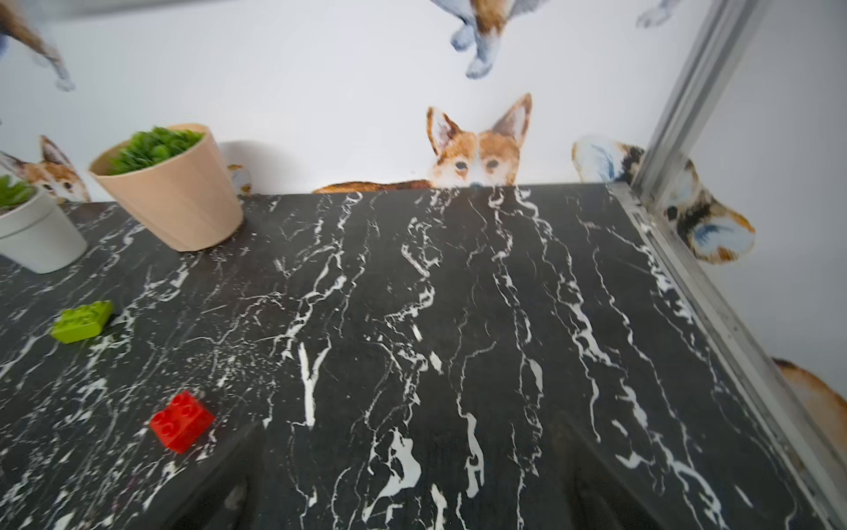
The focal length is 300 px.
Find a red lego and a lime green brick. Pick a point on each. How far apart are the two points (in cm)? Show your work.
Red lego: pixel (183, 420), depth: about 24.5 cm
Lime green brick: pixel (80, 323), depth: about 32.7 cm
Gap across the image: about 18.8 cm
Depth gap = 32.7 - 24.5 = 8.2 cm
Distance = sqrt(gap across the image^2 + depth gap^2) = sqrt(18.8^2 + 8.2^2) = 20.5 cm
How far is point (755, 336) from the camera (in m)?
0.30
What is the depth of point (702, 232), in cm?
38.0
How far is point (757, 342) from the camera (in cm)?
29.2
